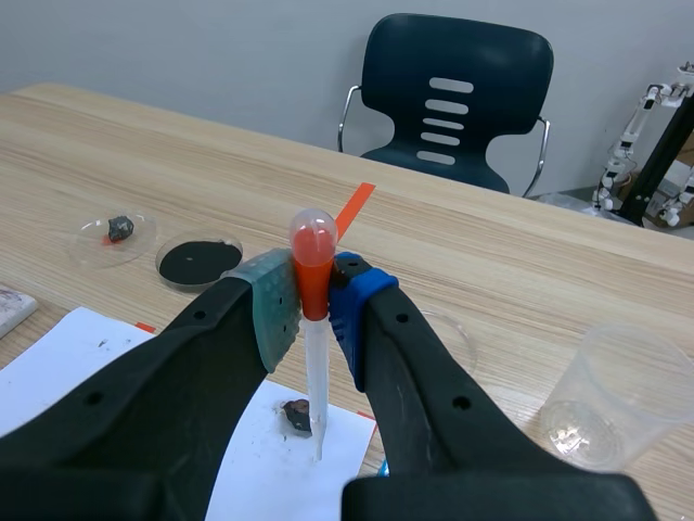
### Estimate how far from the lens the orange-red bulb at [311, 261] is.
9.9 cm

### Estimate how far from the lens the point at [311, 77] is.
116.2 cm

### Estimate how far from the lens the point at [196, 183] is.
56.4 cm

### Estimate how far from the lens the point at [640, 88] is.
152.0 cm

